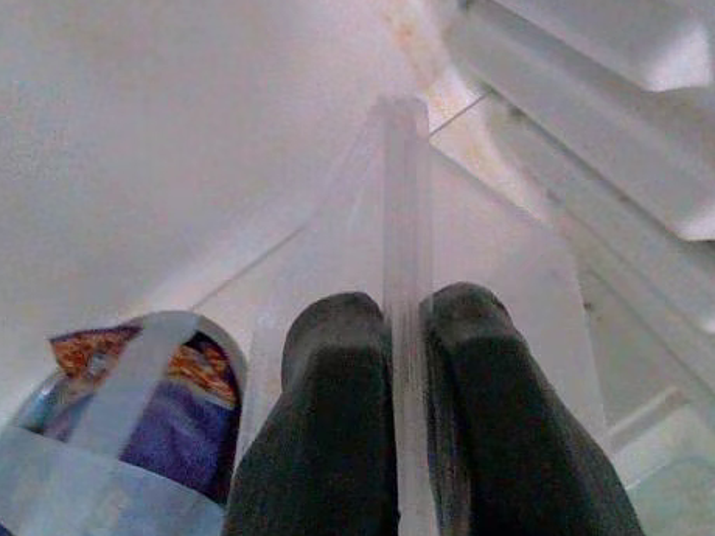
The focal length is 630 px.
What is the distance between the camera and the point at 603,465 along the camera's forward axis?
2.63 inches

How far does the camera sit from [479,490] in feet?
0.206

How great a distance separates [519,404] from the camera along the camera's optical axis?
6.9 cm

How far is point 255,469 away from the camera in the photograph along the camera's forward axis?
0.223 ft

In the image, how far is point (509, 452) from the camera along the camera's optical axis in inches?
2.53

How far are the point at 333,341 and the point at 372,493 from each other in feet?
0.069

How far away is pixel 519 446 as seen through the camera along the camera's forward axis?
0.065 metres

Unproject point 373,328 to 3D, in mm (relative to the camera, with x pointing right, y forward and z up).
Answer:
(2, 82, -8)

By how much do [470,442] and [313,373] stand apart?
0.75 inches

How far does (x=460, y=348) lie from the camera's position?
0.076m

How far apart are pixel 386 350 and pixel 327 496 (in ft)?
0.072

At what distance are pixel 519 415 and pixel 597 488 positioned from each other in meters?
0.010

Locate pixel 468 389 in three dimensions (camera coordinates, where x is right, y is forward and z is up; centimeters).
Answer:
(1.2, 7.1, -1.4)

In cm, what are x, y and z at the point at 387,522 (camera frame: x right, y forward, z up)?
(0.3, 6.2, -2.5)

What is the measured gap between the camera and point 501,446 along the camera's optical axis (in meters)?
0.065

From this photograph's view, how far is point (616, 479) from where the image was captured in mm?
67
